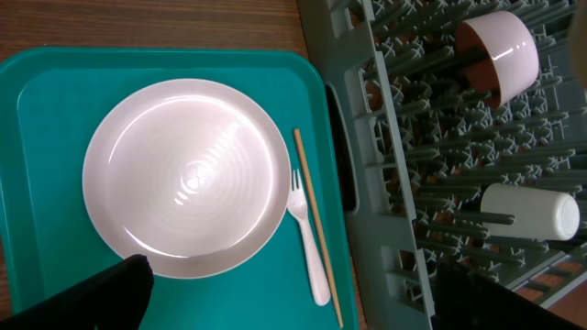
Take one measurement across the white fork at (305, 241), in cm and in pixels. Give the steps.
Real size: about 14.3 cm
Edge pixels: (291, 183), (322, 305)
Size in pixels = sqrt((322 - 291)^2 + (305 - 183)^2) = 126 px
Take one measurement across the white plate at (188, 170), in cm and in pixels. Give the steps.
Real size: about 18.5 cm
Edge pixels: (95, 131), (279, 223)
Size in pixels = sqrt((279 - 95)^2 + (223 - 131)^2) = 206 px
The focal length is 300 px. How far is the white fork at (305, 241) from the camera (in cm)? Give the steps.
Depth = focal length * real size / size in pixels = 300 * 14.3 / 126 = 34.0 cm
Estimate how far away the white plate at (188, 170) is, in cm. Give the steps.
Depth = focal length * real size / size in pixels = 300 * 18.5 / 206 = 26.9 cm
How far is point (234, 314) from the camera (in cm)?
30.4
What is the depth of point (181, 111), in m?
0.288
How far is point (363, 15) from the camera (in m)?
0.278
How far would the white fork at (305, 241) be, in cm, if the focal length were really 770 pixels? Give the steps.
Depth = focal length * real size / size in pixels = 770 * 14.3 / 126 = 87.4 cm
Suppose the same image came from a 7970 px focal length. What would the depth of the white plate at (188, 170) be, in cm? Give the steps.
Depth = focal length * real size / size in pixels = 7970 * 18.5 / 206 = 715.8 cm
